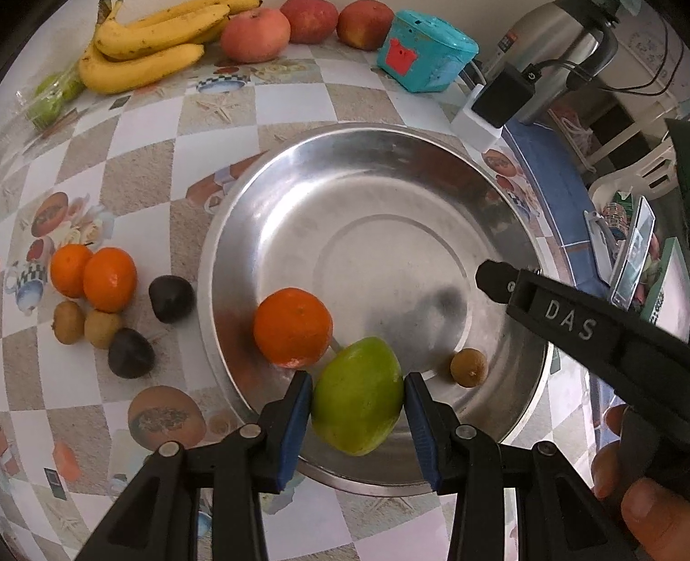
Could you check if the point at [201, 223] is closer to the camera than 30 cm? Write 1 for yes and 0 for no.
1
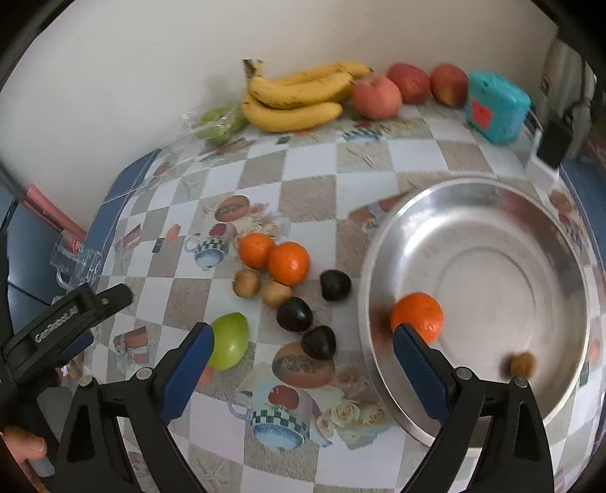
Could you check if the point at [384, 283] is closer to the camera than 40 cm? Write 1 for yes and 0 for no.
1
